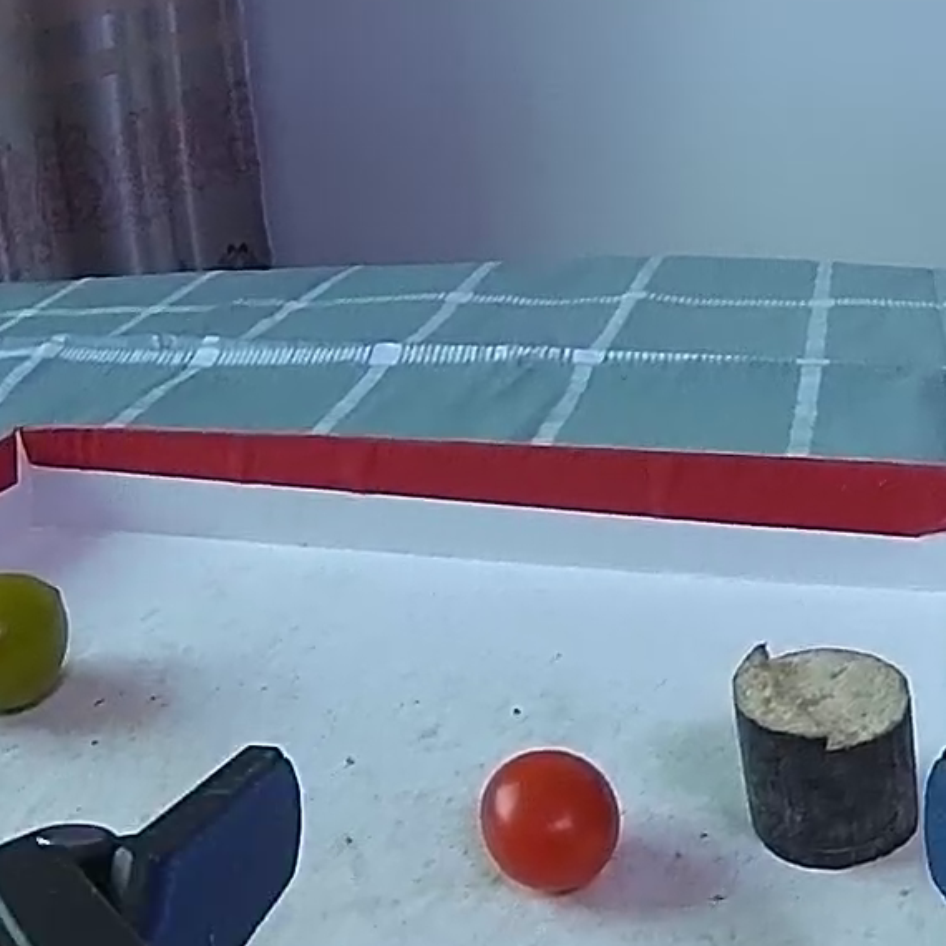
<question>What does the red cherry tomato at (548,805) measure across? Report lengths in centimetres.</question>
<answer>about 2.6 centimetres</answer>
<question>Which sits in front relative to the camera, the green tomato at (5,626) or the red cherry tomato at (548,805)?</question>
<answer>the red cherry tomato</answer>
